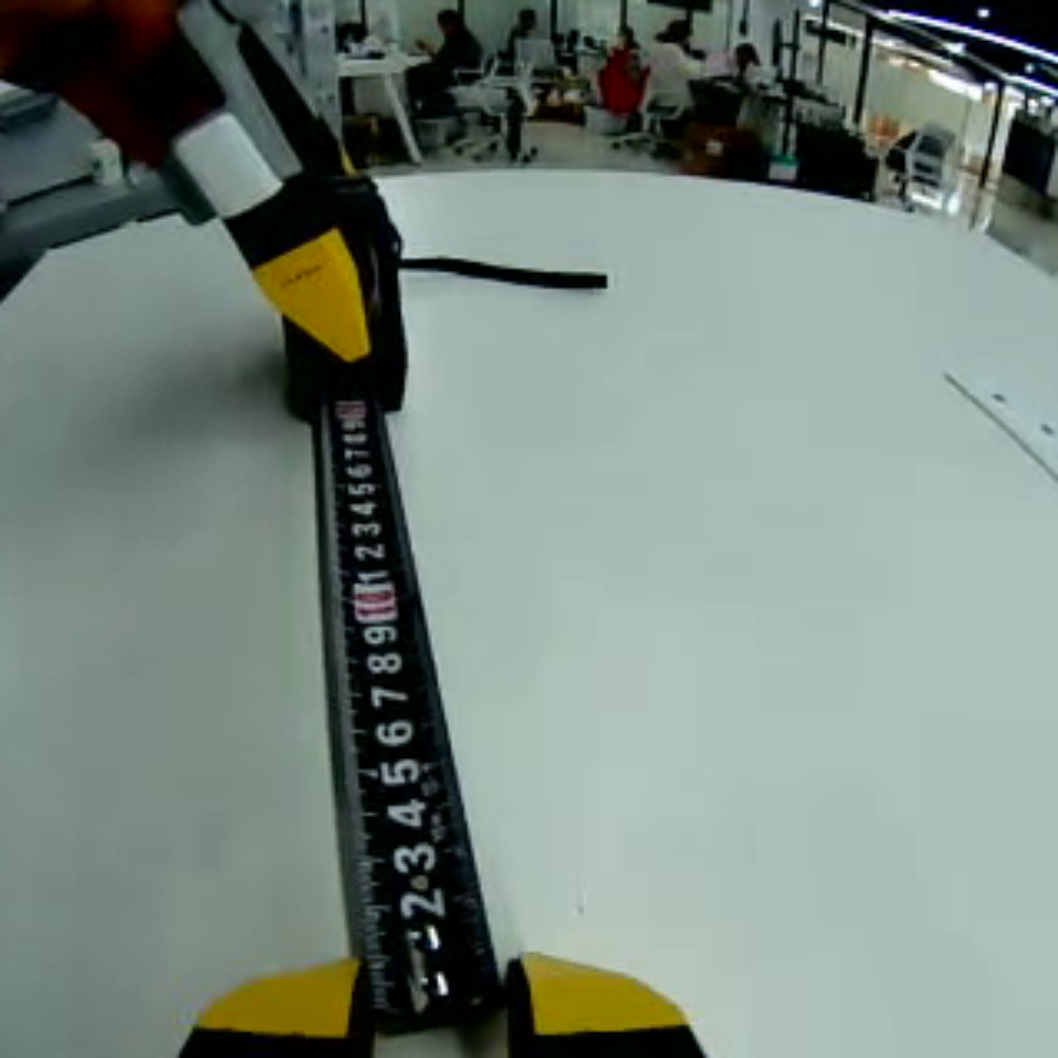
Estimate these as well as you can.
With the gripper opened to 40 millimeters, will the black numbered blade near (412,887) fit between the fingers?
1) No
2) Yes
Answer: 2) Yes
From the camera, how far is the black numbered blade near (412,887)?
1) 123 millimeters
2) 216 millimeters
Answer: 1) 123 millimeters
